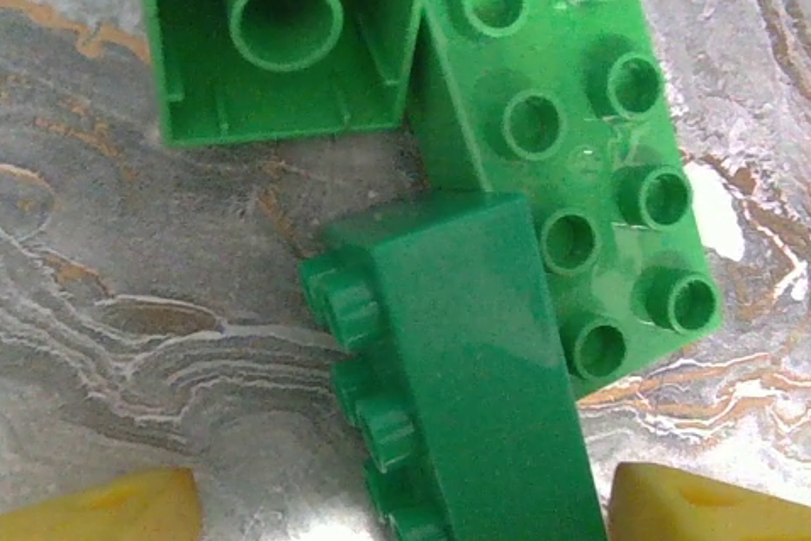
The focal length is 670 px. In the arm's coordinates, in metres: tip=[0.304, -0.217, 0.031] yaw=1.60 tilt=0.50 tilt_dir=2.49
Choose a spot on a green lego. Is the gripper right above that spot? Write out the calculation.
Green lego: pixel (426, 285)
Where the gripper would land: (401, 502)
Gap right in the image: about -0.003 m
Gap up in the image: about 0.032 m
Image right, in the arm's axes = (cos(yaw), sin(yaw)) = (cos(1.60), sin(1.60)) = (-0.029, 1.000)
Image up, in the arm's axes = (-sin(yaw), cos(yaw)) = (-1.000, -0.029)
Move = gap right * image right + gap up * image up = -0.003 * (-0.029, 1.000) + 0.032 * (-1.000, -0.029) = (-0.032, -0.004) m
New position = tip + move = (0.304, -0.217) + (-0.032, -0.004) = (0.272, -0.221) m
Distance to move = sqrt((-0.032)^2 + (-0.004)^2) = 0.032 m
Lined up (within 0.02 m)? 0.032 >= 0.02, so no
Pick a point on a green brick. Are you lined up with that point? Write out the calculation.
Green brick: pixel (536, 89)
Where the gripper would land: (401, 502)
Gap right in the image: about 0.017 m
Gap up in the image: about 0.057 m
Image right, in the arm's axes = (cos(yaw), sin(yaw)) = (cos(1.60), sin(1.60)) = (-0.029, 1.000)
Image up, in the arm's axes = (-sin(yaw), cos(yaw)) = (-1.000, -0.029)
Move = gap right * image right + gap up * image up = 0.017 * (-0.029, 1.000) + 0.057 * (-1.000, -0.029) = (-0.057, 0.015) m
New position = tip + move = (0.304, -0.217) + (-0.057, 0.015) = (0.247, -0.202) m
Distance to move = sqrt((-0.057)^2 + 0.015^2) = 0.059 m
Lined up (within 0.02 m)? 0.059 >= 0.02, so no
